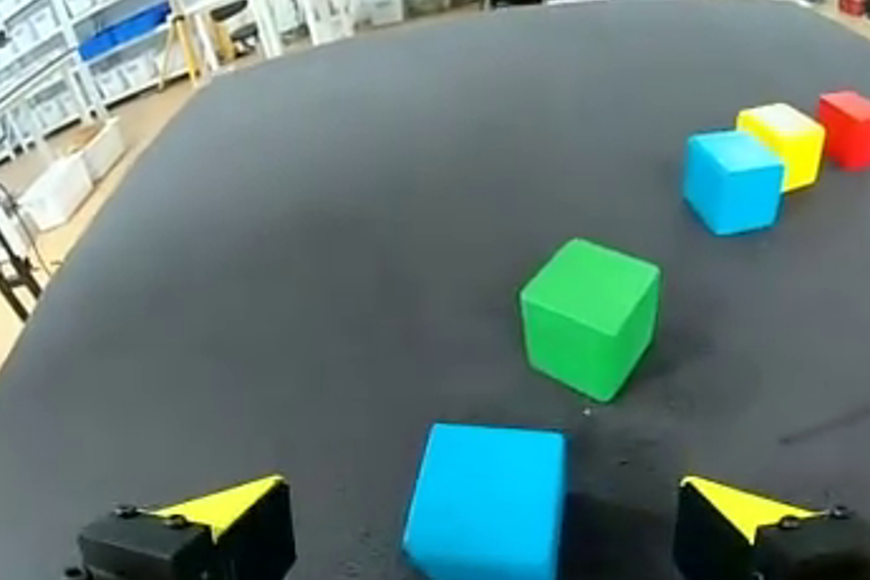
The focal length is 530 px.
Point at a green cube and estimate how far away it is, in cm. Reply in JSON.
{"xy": [588, 316], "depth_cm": 13.7}
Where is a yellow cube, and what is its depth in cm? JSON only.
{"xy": [783, 142], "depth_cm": 20.0}
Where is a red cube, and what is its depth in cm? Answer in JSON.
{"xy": [853, 129], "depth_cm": 21.2}
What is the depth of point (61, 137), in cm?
317.9
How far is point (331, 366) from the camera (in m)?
0.17
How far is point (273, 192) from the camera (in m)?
0.26
